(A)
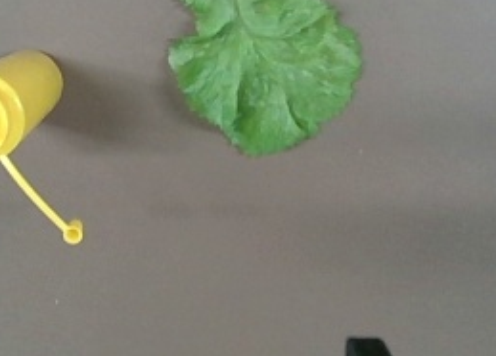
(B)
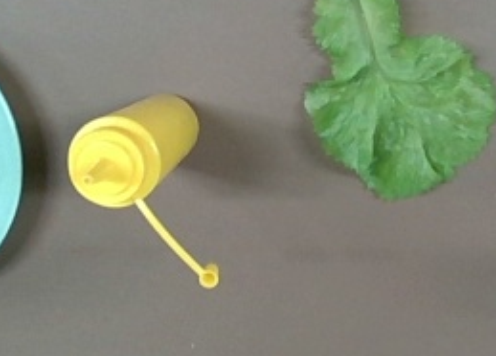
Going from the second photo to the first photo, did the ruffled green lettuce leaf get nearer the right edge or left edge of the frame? Left edge.
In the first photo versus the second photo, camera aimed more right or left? Right.
